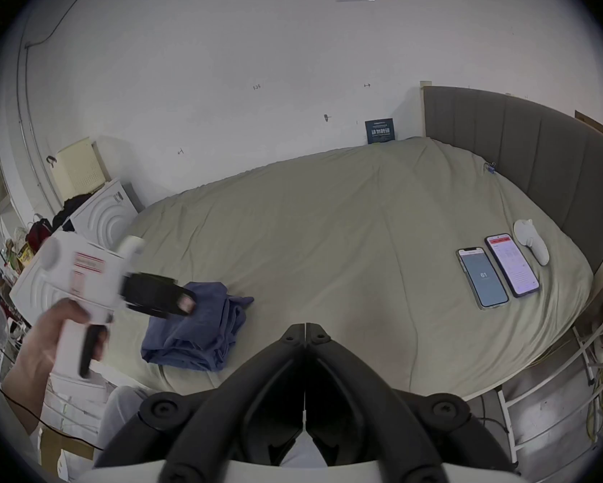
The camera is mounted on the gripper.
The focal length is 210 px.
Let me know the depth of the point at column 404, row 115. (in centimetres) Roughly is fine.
Close to 99 cm.
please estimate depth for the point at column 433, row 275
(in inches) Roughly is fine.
13 in, roughly.
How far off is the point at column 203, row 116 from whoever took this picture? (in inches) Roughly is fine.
40 in.
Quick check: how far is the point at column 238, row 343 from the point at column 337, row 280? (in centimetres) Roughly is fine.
approx 22 cm
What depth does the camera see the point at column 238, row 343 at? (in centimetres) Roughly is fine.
It's about 33 cm away.
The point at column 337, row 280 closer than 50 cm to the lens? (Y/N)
Y
